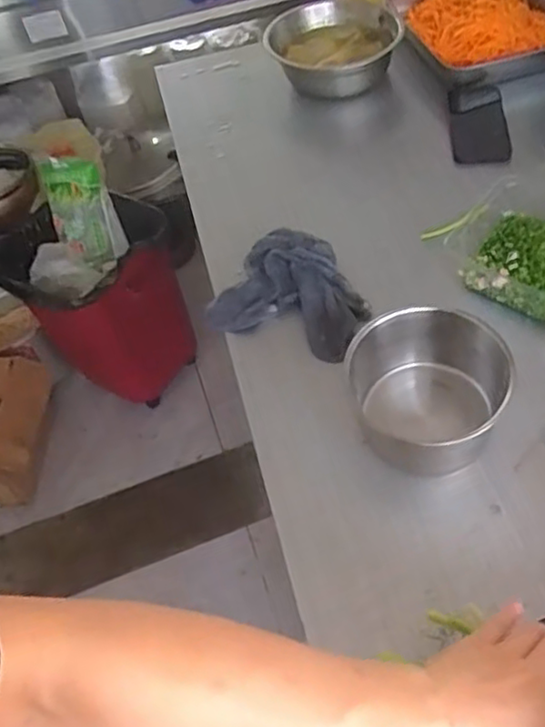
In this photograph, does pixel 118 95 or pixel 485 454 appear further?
pixel 118 95

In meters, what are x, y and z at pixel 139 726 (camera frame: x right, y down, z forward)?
(-0.060, 0.167, 0.307)

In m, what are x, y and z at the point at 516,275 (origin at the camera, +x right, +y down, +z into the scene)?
(0.280, -0.101, 0.711)

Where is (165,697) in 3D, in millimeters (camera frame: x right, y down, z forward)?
(-48, 153, 305)

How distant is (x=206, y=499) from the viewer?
151.0 centimetres

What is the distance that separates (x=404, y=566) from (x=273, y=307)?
327mm

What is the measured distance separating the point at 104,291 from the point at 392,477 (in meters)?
0.87

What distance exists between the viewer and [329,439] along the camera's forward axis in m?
0.66

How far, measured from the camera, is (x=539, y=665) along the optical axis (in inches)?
15.10

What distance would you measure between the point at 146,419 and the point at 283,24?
95.4 centimetres

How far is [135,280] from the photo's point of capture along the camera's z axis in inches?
52.49

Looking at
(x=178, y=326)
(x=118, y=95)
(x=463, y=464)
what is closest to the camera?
(x=463, y=464)

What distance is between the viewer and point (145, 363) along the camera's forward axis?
1555 millimetres

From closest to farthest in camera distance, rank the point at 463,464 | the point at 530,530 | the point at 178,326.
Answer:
the point at 530,530, the point at 463,464, the point at 178,326

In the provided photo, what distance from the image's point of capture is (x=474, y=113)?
95.8cm

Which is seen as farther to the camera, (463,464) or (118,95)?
(118,95)

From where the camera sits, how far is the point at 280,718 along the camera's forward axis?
1.028 ft

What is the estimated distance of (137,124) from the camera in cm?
205.8

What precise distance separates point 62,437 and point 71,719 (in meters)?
1.36

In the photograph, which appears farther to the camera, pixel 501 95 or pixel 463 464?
pixel 501 95

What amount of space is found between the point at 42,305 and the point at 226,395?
46.5 cm

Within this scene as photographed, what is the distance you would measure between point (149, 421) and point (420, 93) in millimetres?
1017

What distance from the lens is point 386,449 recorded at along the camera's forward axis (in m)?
0.64
